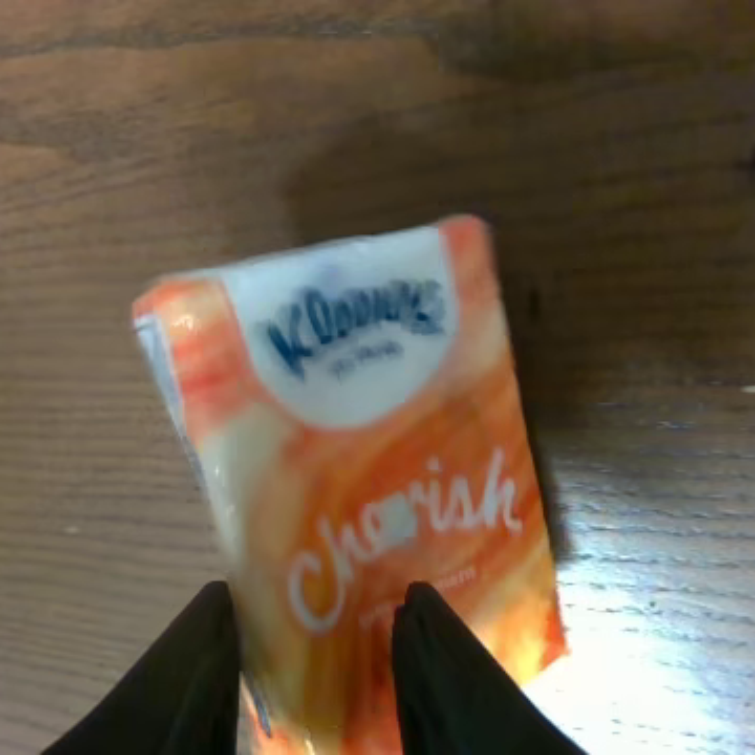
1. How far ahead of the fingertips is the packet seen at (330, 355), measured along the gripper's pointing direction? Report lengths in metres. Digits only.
0.011
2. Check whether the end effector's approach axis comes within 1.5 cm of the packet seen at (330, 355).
No
